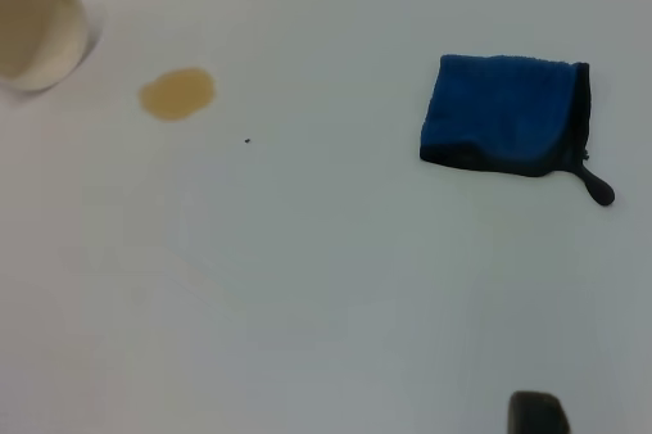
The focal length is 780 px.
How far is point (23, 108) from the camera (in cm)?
61.5
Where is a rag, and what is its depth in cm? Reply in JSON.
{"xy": [506, 114], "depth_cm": 59.6}
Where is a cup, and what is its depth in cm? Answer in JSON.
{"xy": [37, 30], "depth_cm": 63.6}
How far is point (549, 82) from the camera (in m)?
0.610
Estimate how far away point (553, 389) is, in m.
0.492
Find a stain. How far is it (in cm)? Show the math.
Position in the image: (177, 93)
Edges: (147, 111), (211, 75)
Span in pixels = sqrt((211 - 147)^2 + (111 - 75)^2) = 73 px
True span: about 5.8 cm
Distance from the camera = focal length * true span / span in pixels = 780 * 5.8 / 73 = 62.0 cm
